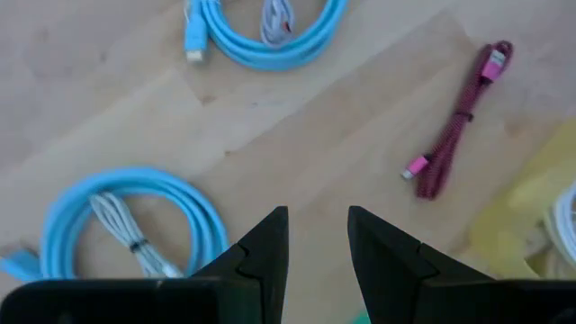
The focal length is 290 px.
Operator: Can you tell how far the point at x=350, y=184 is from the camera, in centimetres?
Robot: 26.7
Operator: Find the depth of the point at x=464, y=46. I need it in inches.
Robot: 11.1
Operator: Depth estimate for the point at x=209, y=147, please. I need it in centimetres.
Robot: 25.8
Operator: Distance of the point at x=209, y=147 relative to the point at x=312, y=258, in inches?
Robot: 5.3
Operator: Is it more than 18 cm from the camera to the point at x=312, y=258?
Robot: Yes.
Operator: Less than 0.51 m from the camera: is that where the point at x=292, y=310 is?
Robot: Yes.
